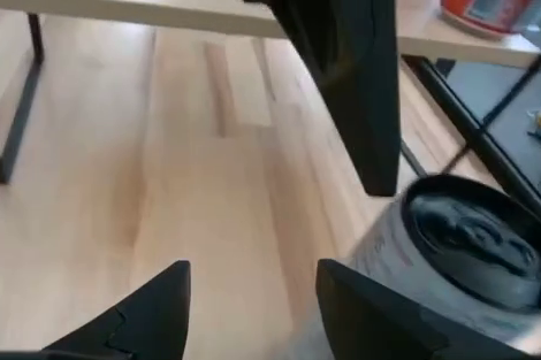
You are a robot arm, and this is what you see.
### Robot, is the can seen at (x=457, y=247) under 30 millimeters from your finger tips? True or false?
False

